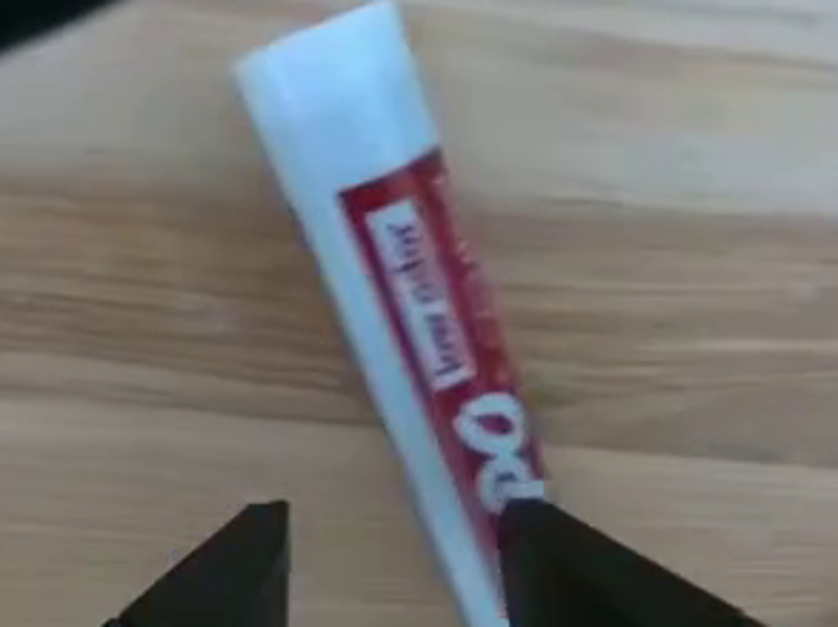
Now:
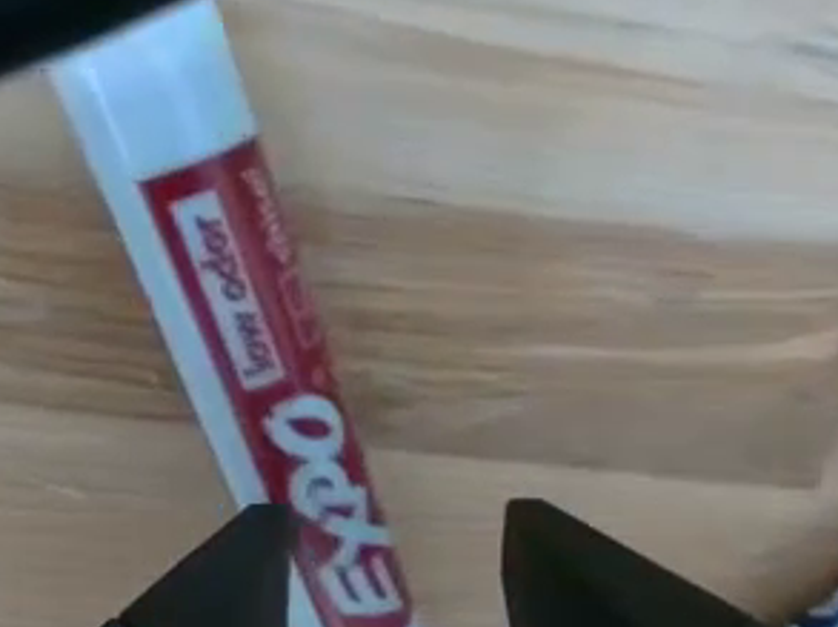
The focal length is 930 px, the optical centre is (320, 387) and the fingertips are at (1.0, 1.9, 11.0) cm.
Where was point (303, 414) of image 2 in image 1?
[489, 412]
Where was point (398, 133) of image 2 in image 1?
[564, 135]
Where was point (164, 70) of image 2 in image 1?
[352, 85]
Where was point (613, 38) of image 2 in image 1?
[780, 29]
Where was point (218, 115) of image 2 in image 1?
[405, 127]
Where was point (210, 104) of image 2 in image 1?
[398, 117]
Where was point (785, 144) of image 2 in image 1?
out of view
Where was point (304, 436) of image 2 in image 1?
[490, 433]
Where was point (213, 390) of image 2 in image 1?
[401, 391]
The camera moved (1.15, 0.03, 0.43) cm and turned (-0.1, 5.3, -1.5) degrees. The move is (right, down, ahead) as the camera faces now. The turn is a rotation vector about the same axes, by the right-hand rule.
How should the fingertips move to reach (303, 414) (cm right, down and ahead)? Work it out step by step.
Same point in image 1: (489, 412)
Lens distortion: small
With the camera's turn undone = (489, 412) rotated by (0.1, -5.3, 1.5) degrees = (401, 413)
Parallax in x = 401 - 303 = 98 px
Pixels from centre = 401 - 320 = 81 px
Depth = (focal length · move right - pixels from centre · move ahead) / parallax = (930 · 1.15 - 81 · 0.43) / 98 = (1069.5 - 34.83) / 98 = 1034.67 / 98 = 10.6 cm
Right of the camera = (x - centre x) · depth / focal length = (303 - 320) · 10.6 / 930 = -0.2 cm
Down from the camera = (y - centre y) · depth / focal length = (414 - 387) · 10.6 / 930 = 0.3 cm
Offset = (right, down, depth) - fingertips = (-0.2, 0.3, 10.6) - (1.0, 1.9, 11.0) = (-1.2, -1.6, -0.4) cm
Between the fingers? maybe
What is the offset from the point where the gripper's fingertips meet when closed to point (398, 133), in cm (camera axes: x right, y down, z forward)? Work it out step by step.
Same point in image 1: (564, 135)
Lens distortion: small
With the camera's turn undone = (564, 135) rotated by (0.1, -5.3, 1.5) degrees = (480, 144)
Parallax in x = 480 - 398 = 82 px
Pixels from centre = 480 - 320 = 160 px
Depth = (focal length · move right - pixels from centre · move ahead) / parallax = (930 · 1.15 - 160 · 0.43) / 82 = (1069.5 - 68.8) / 82 = 1000.7 / 82 = 12.2 cm
Right of the camera = (x - centre x) · depth / focal length = (398 - 320) · 12.2 / 930 = 1.0 cm
Down from the camera = (y - centre y) · depth / focal length = (133 - 387) · 12.2 / 930 = -3.3 cm
Offset = (right, down, depth) - fingertips = (1.0, -3.3, 12.2) - (1.0, 1.9, 11.0) = (0.0, -5.2, 1.2) cm
Between the fingers? no
